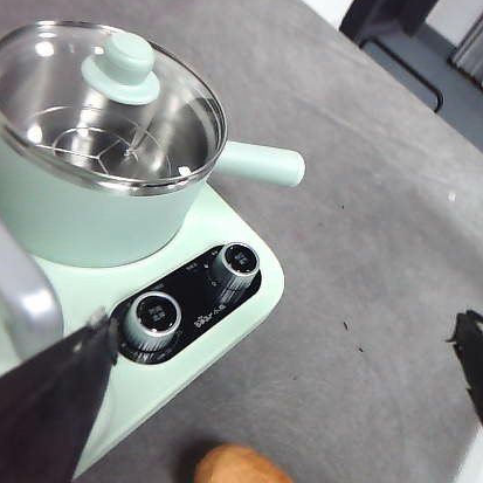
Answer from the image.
Relative to the gripper, which way, right or left in the camera view, is the lid knob's sideways misalignment? Left.
Using clock directions with 12 straight ahead, is the lid knob nearer 3 o'clock or 9 o'clock for someone behind the camera facing the same way? 9 o'clock.
